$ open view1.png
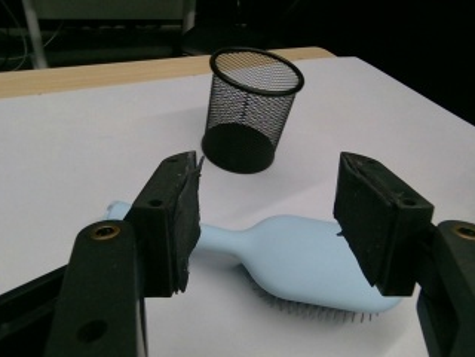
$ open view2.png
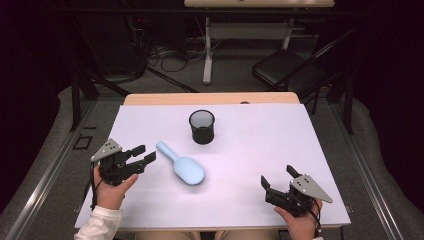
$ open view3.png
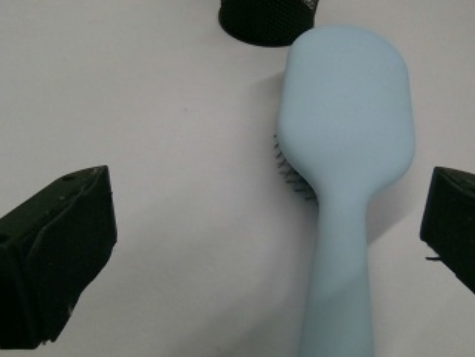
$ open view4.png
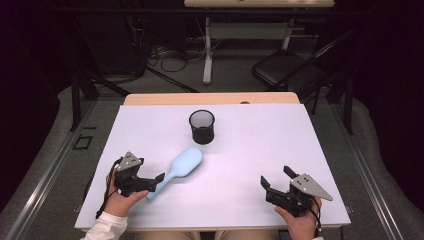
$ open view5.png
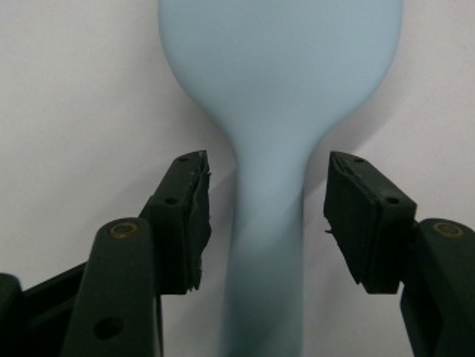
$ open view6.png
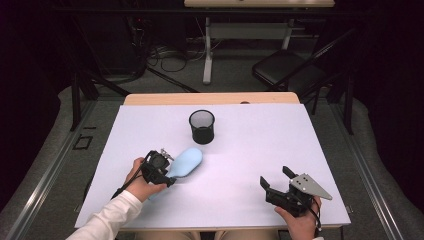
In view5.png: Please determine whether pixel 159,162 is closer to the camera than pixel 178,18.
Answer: no
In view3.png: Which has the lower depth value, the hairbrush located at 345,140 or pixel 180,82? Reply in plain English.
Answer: The hairbrush located at 345,140 is nearer the lens.
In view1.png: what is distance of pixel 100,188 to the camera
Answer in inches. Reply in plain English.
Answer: It's roughly 11.3 in from the lens.
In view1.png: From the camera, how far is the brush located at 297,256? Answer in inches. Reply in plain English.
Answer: 9.0 in, roughly.
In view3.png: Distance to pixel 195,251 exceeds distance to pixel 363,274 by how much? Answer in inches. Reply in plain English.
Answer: Close to 1.3 in.
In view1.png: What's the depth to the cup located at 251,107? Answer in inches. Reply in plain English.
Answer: Approximately 11.2 in.
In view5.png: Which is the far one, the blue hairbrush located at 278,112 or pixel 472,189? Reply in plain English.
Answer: Pixel 472,189.
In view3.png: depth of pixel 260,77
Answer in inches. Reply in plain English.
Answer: 9.3 in from the camera.
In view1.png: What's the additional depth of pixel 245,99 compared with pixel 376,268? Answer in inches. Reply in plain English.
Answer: By about 7.7 in.
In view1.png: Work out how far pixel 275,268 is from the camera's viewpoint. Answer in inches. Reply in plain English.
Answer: Roughly 8.7 in from the viewpoint.
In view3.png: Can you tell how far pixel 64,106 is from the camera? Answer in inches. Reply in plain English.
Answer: Approximately 8.3 in.
